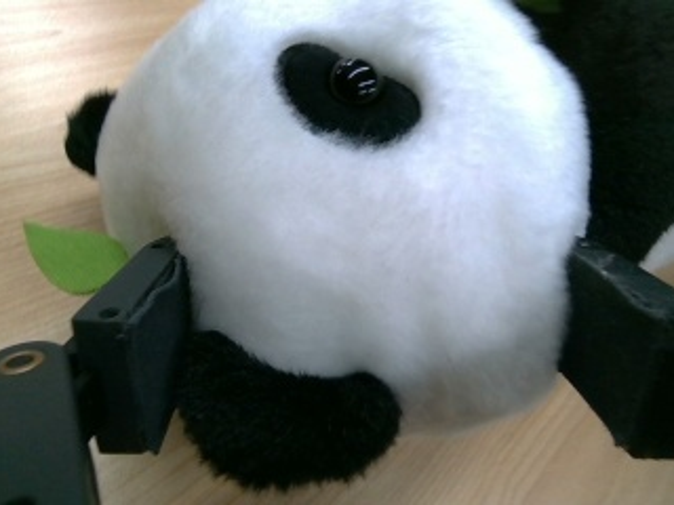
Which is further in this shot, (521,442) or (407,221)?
(521,442)

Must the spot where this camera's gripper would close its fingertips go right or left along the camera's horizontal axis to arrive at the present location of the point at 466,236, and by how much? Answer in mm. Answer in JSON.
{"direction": "right", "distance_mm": 21}

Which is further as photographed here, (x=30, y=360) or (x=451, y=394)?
(x=451, y=394)

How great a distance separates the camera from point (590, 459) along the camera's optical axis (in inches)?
7.12

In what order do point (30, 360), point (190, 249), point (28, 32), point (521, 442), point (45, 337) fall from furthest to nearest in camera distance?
point (28, 32) → point (521, 442) → point (45, 337) → point (190, 249) → point (30, 360)

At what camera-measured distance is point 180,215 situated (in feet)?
0.295

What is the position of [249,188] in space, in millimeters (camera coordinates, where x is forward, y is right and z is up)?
(98, -19, 14)

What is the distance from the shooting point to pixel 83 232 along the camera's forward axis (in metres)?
0.155

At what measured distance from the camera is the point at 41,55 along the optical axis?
19.6 cm

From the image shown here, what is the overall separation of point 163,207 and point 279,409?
0.155 ft

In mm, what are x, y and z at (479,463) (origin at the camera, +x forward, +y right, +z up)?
(164, 50, -75)

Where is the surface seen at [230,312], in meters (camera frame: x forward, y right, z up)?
(0.089, -0.021, -0.012)

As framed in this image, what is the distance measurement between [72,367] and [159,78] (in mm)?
59

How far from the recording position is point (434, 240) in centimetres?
9.6

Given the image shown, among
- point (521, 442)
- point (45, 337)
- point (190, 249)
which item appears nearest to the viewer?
point (190, 249)

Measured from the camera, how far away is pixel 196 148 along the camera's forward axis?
0.337 feet

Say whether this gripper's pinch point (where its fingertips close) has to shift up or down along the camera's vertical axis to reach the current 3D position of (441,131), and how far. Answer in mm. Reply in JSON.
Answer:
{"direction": "up", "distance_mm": 28}

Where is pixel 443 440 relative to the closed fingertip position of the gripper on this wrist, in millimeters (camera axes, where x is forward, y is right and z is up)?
(52, 32, -65)

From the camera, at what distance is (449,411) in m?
0.107

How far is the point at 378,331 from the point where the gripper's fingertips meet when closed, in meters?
0.020

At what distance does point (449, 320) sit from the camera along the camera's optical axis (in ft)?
0.323

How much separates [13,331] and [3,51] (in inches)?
5.19

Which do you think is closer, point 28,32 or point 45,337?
point 45,337

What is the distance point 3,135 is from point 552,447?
0.794ft

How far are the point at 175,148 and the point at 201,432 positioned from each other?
63 mm

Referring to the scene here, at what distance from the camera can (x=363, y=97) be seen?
0.100m

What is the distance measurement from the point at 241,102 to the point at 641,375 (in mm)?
91
